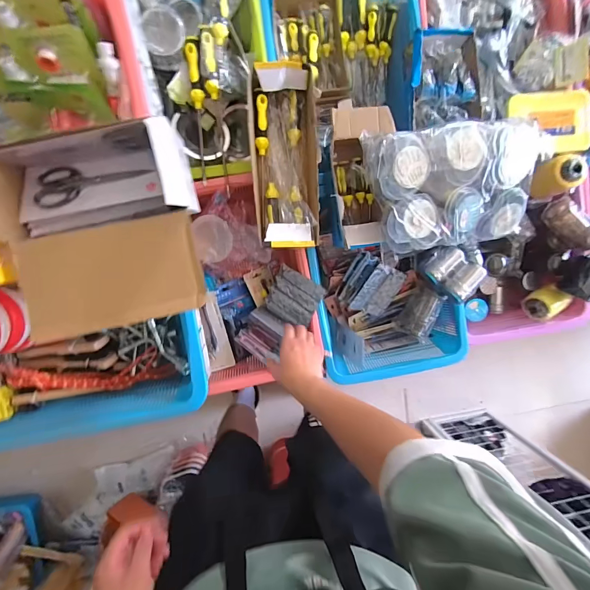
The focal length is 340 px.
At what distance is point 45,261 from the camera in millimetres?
399

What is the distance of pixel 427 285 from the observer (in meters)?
0.746

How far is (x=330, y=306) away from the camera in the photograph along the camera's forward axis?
0.799 m

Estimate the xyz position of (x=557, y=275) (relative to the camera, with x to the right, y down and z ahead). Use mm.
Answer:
(578, -43, 743)

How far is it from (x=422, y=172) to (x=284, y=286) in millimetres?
347

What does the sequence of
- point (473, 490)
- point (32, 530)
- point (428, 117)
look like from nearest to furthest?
point (473, 490), point (428, 117), point (32, 530)

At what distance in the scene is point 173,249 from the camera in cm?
41.8

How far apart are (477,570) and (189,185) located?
485 mm

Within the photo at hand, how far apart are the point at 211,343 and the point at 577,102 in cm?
87.1

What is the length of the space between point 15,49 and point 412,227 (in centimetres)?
61.0

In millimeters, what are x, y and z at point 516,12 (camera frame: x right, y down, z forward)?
(452, -575, 688)

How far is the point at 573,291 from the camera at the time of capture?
0.709 meters

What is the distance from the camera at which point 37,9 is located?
427 mm

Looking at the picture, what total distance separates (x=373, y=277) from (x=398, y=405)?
83.5 centimetres

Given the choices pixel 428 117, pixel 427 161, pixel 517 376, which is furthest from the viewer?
pixel 517 376

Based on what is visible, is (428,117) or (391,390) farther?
(391,390)

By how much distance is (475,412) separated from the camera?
1333 millimetres

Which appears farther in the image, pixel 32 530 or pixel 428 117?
pixel 32 530

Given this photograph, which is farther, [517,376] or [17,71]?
[517,376]

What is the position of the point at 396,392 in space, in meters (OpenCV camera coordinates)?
(0.400, 0.384, 1.334)

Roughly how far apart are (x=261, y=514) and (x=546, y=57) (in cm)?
98.5

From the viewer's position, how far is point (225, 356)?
29.84 inches

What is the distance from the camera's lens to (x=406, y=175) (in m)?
0.561
